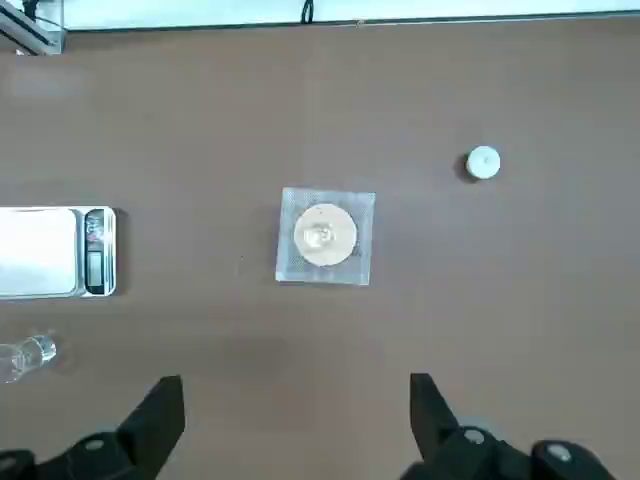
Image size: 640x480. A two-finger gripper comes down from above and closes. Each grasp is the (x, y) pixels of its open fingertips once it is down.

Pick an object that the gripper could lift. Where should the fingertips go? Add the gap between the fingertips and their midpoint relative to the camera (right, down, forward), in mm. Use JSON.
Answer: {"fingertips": [[467, 147], [487, 184]], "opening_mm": 70, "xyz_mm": [256, -125, 635]}

